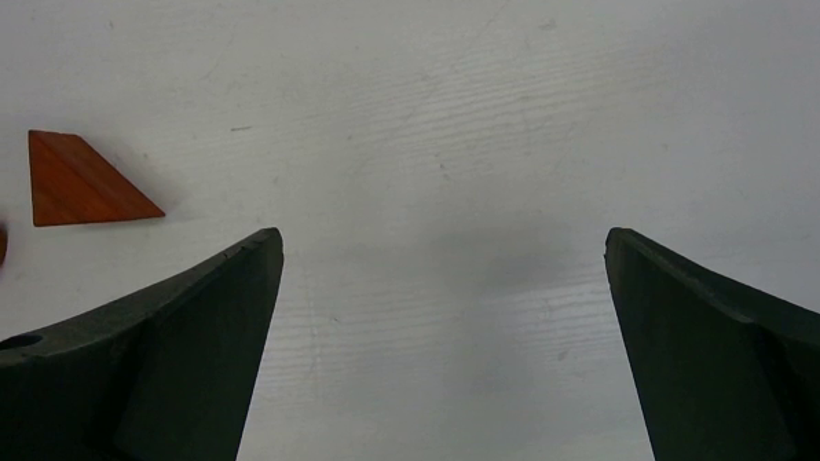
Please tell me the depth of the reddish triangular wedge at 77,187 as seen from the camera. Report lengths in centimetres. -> Around 23cm.
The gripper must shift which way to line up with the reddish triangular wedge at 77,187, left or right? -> Left.
